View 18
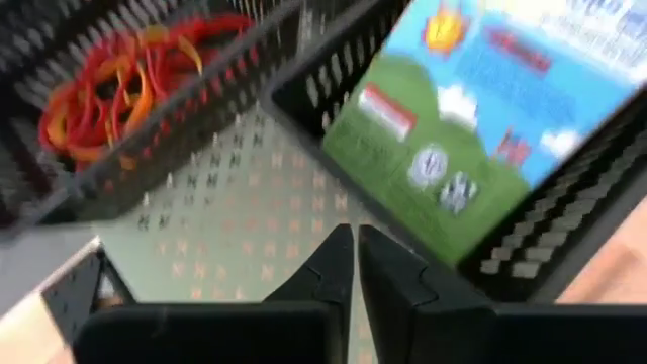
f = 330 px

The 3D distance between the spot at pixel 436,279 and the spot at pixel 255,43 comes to 111 mm.
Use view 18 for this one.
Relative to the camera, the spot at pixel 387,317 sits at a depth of 72 mm.
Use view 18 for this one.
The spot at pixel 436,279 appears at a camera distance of 67 mm.
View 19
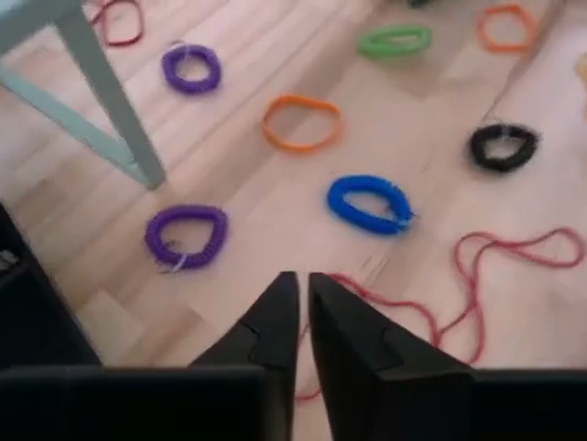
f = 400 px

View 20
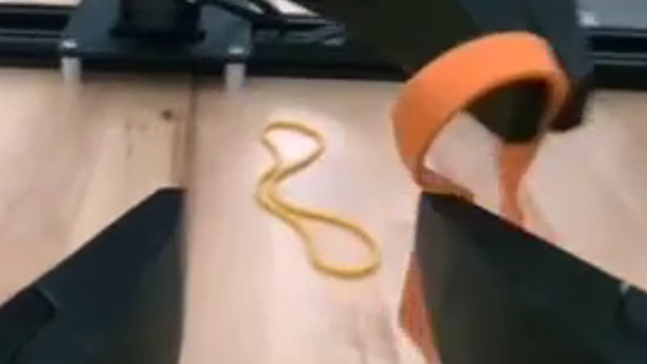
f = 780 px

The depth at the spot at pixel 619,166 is 461 mm.
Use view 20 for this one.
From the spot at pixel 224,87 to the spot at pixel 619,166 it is 240 mm.
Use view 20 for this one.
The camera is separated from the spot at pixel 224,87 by 498 mm.
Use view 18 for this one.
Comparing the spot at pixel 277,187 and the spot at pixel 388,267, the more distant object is the spot at pixel 277,187.
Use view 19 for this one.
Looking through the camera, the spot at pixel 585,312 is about 258 mm away.
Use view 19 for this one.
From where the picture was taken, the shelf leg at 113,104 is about 202 mm away.
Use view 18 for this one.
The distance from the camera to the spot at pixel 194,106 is 132 mm.
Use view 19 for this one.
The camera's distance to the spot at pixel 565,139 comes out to 322 mm.
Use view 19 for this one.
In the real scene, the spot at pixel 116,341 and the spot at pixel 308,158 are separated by 181 mm, point to point.
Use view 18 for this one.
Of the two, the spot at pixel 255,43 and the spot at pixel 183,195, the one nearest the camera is the spot at pixel 255,43.
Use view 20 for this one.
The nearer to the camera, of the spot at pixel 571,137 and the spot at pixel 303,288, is the spot at pixel 303,288.
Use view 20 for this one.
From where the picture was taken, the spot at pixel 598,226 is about 406 mm away.
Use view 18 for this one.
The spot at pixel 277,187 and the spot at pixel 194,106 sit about 53 mm from each other.
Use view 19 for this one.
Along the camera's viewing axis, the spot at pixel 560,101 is 341 mm out.
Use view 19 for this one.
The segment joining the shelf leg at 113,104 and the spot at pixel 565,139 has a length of 330 mm.
